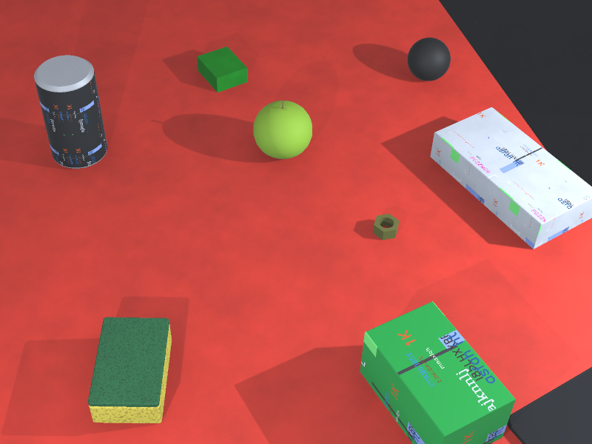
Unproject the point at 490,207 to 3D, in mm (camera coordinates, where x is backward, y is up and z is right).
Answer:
(-1037, 17, 224)

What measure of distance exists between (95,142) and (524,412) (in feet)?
1.859

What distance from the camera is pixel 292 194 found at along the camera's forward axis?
1053 mm

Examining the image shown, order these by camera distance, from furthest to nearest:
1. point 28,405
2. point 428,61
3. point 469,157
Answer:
point 428,61 → point 469,157 → point 28,405

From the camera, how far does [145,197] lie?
1.045 metres

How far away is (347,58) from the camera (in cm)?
124.1

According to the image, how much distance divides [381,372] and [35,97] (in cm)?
61.3

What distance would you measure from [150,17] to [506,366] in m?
0.731

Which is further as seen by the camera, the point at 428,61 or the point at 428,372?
the point at 428,61

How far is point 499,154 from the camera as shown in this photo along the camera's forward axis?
3.441 ft

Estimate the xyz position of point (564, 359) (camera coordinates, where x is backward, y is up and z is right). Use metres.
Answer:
(-0.898, -0.136, 0.267)

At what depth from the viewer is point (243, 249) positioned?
39.05 inches

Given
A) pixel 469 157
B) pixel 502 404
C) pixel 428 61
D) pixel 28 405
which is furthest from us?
pixel 428 61

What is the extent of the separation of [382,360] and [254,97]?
478 millimetres

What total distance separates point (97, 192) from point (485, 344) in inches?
18.54

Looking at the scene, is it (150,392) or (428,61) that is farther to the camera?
(428,61)

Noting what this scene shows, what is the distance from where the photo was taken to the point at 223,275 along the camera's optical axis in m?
0.965

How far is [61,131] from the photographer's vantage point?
1.031 m

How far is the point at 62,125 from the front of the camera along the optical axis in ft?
3.361

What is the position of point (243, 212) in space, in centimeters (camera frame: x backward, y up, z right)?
(-103.1, 1.1, -6.0)

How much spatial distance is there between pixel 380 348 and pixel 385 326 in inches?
0.99

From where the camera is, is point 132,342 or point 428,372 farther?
point 132,342

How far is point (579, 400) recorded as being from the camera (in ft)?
2.806
